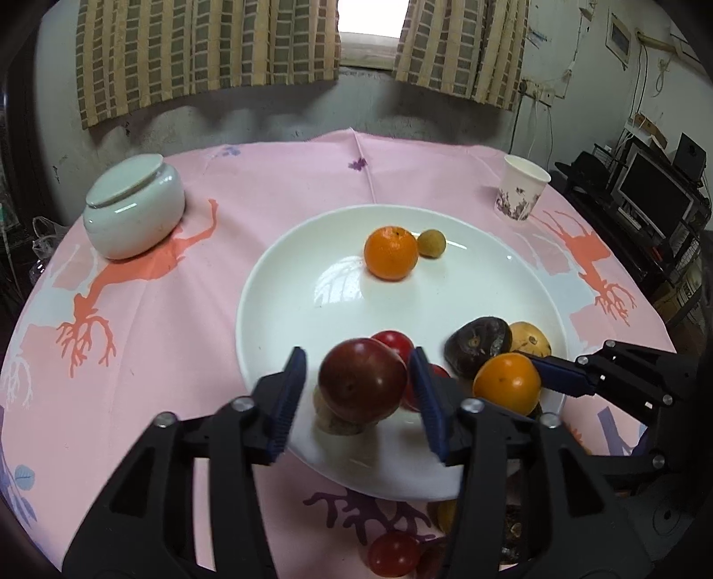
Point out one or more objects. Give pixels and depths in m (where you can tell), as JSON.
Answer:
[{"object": "white plate", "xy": [290, 285], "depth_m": 0.212}, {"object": "brown fruit", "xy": [339, 423]}]

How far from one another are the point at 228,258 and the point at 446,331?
207 millimetres

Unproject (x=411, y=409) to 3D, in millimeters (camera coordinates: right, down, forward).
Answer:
(36, 82, 160)

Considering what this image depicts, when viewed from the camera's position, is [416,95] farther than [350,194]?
Yes

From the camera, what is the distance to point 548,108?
793 millimetres

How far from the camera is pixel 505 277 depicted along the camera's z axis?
240mm

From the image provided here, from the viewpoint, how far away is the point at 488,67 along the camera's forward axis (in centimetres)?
55.2

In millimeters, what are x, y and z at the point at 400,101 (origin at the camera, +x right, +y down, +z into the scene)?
(153, -621, 780)

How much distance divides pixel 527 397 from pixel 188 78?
98.2 cm

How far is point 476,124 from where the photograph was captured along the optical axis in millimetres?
863

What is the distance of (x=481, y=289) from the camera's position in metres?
0.241

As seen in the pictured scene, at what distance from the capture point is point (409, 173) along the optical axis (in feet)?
1.239

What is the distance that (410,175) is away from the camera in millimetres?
374

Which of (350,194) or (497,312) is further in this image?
(350,194)

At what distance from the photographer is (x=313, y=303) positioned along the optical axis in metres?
0.211

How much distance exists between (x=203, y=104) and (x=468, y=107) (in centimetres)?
93.0

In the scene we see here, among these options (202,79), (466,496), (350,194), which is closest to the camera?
(466,496)

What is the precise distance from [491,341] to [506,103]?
93.1 cm
